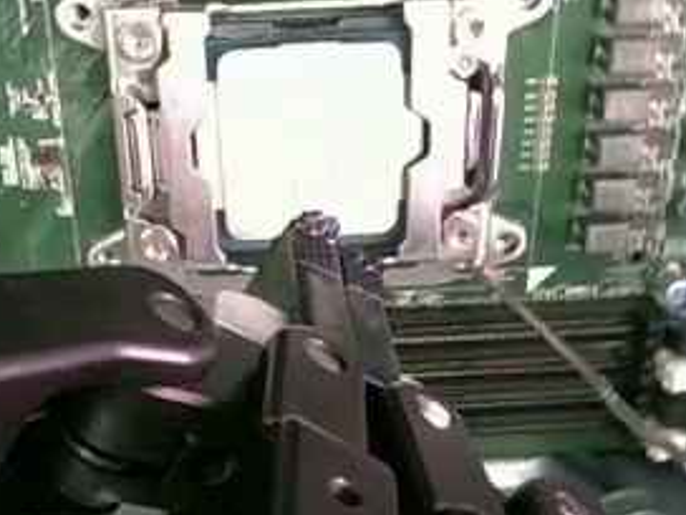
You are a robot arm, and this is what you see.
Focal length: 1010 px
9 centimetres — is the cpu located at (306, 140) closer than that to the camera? no
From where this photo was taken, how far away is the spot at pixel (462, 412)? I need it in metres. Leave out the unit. 0.260
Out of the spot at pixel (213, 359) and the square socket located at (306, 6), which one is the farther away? square socket located at (306, 6)
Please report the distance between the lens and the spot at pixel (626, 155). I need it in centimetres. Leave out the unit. 23.0
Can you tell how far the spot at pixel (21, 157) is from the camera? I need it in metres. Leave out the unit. 0.221
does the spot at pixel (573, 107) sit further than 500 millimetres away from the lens no
